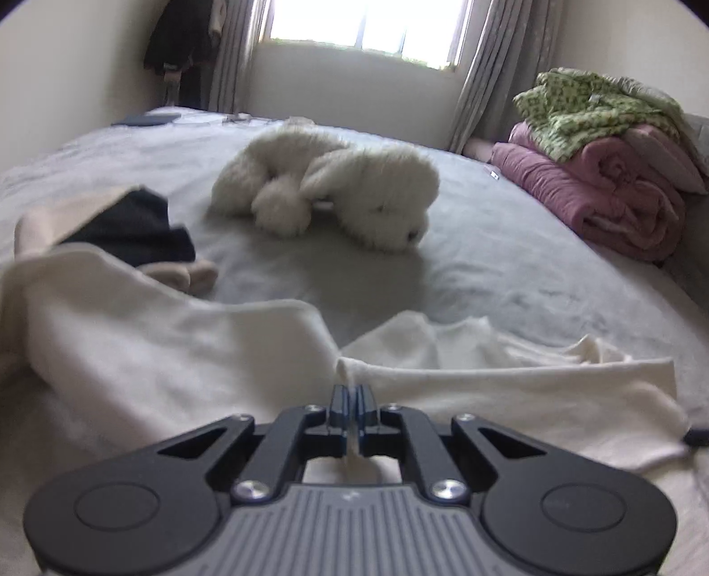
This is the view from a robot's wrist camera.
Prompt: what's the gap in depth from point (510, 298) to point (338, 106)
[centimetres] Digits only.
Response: 169.0

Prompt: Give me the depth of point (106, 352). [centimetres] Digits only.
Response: 13.4

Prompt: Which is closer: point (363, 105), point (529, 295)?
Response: point (529, 295)

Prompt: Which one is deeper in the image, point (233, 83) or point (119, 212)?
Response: point (233, 83)

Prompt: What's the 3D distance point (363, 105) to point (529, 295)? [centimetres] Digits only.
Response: 208.0

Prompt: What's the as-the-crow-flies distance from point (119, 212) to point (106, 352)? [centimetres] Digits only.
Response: 16.3

